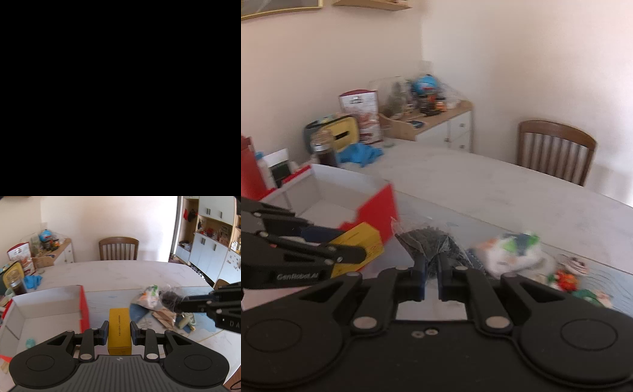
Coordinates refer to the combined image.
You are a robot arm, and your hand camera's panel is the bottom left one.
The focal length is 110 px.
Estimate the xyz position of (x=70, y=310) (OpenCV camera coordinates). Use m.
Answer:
(-0.165, 0.047, 0.357)

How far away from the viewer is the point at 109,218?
1030 mm

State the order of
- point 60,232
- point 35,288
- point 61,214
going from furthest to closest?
point 60,232, point 61,214, point 35,288

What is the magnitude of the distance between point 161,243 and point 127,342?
1508 mm

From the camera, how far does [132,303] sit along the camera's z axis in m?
0.413

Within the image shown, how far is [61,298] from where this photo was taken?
32.3cm

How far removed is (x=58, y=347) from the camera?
0.065 meters

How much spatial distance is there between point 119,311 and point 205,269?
101.78 inches

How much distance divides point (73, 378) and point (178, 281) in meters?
0.618

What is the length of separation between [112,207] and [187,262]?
7.656 feet

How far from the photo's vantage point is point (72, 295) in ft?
1.066

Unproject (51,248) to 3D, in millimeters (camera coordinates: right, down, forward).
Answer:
(-639, -451, 856)

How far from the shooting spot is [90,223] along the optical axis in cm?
103.3

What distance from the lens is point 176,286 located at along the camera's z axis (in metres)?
0.509

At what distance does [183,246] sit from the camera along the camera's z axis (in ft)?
8.103

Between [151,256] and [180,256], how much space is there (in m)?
1.857

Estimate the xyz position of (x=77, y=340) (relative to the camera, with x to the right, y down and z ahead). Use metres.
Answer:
(-0.037, 0.040, 0.091)

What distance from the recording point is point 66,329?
1.024 feet

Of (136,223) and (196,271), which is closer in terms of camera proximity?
(136,223)

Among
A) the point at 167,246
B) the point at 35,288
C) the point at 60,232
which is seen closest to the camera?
the point at 35,288

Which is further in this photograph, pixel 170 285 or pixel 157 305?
pixel 170 285

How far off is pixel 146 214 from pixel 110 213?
42.2cm

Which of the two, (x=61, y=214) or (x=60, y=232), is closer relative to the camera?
(x=61, y=214)
